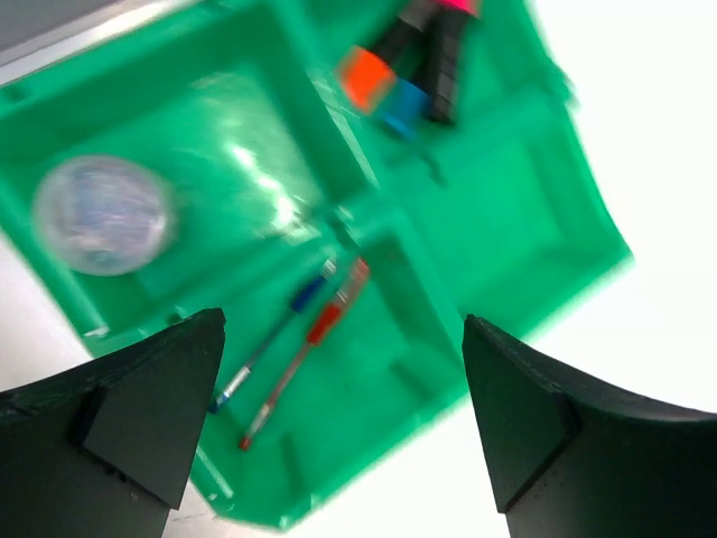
- sideways move needed to align with the green tray @ (482, 219)?
Options: right: 10.0 cm | left: 10.0 cm
- right: 10.0 cm
- Quick check: fingertips to the green tray @ (482, 219), along the approach axis, how far?
Options: 16.7 cm | 8.0 cm | 3.8 cm
- 16.7 cm
